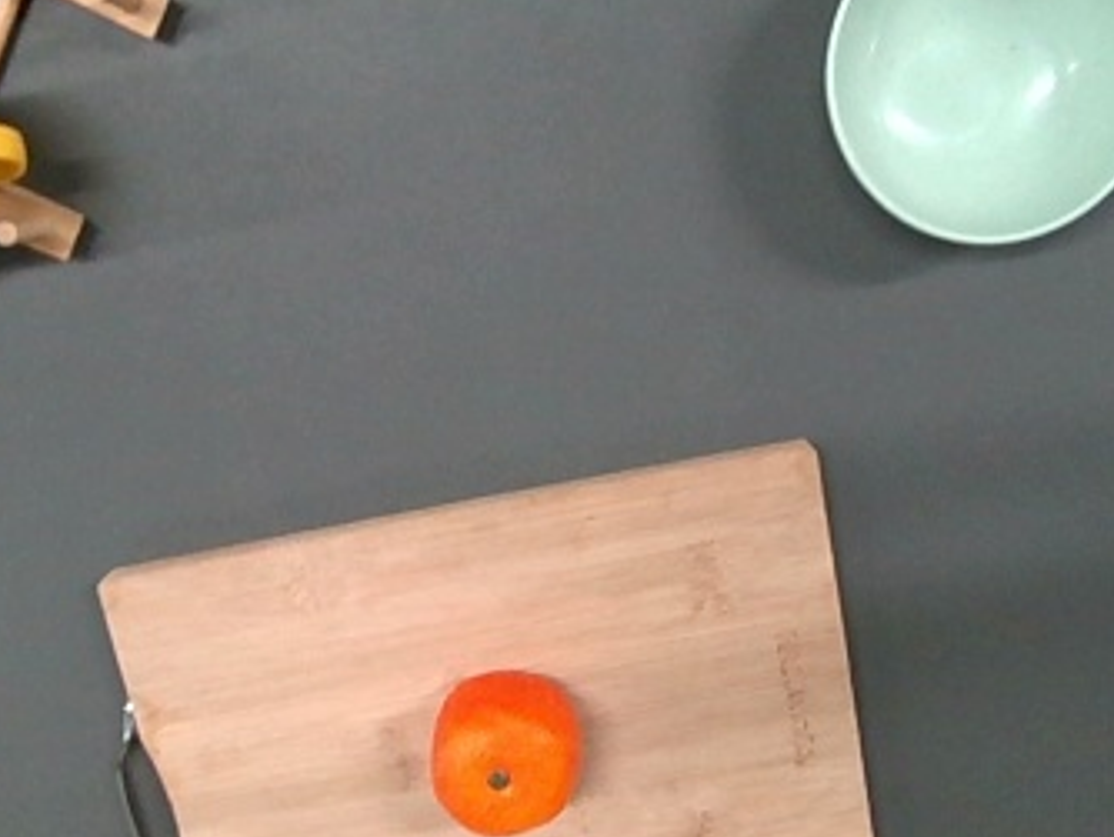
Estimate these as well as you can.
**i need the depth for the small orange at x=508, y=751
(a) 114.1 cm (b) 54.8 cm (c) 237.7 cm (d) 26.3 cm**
b

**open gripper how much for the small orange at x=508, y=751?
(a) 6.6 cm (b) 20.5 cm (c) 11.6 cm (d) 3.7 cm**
a

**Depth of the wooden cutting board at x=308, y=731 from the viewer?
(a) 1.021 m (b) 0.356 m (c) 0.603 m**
c

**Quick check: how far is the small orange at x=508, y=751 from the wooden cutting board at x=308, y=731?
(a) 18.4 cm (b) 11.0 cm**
b

